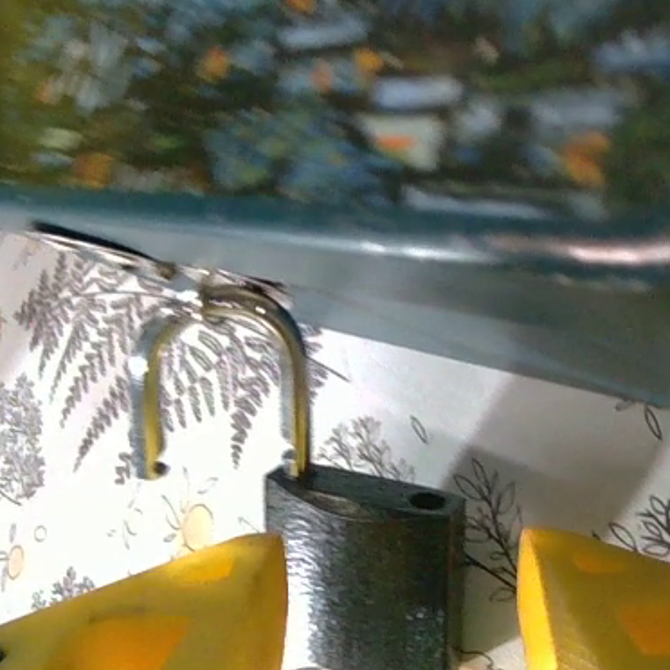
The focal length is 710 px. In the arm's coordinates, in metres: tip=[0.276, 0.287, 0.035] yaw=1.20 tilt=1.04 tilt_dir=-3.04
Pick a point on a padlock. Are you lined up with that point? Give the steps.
Padlock: at (362, 579)
Going straight down, the gripper lands at: (440, 569)
Gap right in the picture ≈ -0.011 m
Gap up in the picture ≈ -0.001 m
Picture right, in the arm's axes = (cos(yaw), sin(yaw)) = (cos(1.20), sin(1.20)) = (0.362, 0.932)
Picture up, in the arm's axes = (-sin(yaw), cos(yaw)) = (-0.932, 0.362)
Move = gap right × picture right + gap up × picture up = -0.011 × (0.362, 0.932) + (-0.001) × (-0.932, 0.362) = (-0.003, -0.011) m
Target = tip + move = (0.276, 0.287) + (-0.003, -0.011) = (0.273, 0.276) m
Distance to move = √((-0.003)² + (-0.011)²) = 0.011 m
Lined up (within 0.02 m)? 0.011 < 0.02, so yes
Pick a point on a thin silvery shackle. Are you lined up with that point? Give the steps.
Thin silvery shackle: at (218, 380)
Going straight down, the gripper lands at: (440, 569)
Gap right in the picture ≈ -0.069 m
Gap up in the picture ≈ 0.046 m
Picture right, in the arm's axes = (cos(yaw), sin(yaw)) = (cos(1.20), sin(1.20)) = (0.362, 0.932)
Picture up, in the arm's axes = (-sin(yaw), cos(yaw)) = (-0.932, 0.362)
Move = gap right × picture right + gap up × picture up = -0.069 × (0.362, 0.932) + 0.046 × (-0.932, 0.362) = (-0.068, -0.048) m
Target = tip + move = (0.276, 0.287) + (-0.068, -0.048) = (0.208, 0.239) m
Distance to move = √((-0.068)² + (-0.048)²) = 0.083 m
Lined up (within 0.02 m)? 0.083 ≥ 0.02, so no
